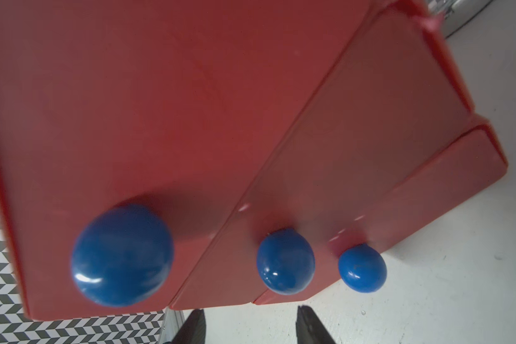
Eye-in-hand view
1. What is the blue knob near (121,262)'s position relative to the fingertips, in the tool frame in inches? Leave out the unit. Count left and up and forward as positive.
(1.4, 1.7, -0.6)
